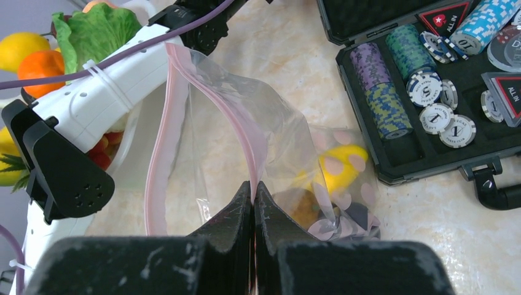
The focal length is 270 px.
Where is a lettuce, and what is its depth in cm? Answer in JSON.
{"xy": [93, 34], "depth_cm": 36.1}
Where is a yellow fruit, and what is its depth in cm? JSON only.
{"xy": [22, 43], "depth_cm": 45.6}
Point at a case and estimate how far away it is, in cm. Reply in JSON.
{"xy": [359, 21], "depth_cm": 39.3}
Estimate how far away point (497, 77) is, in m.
0.302
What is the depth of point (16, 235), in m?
0.632
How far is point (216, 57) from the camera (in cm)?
55.5
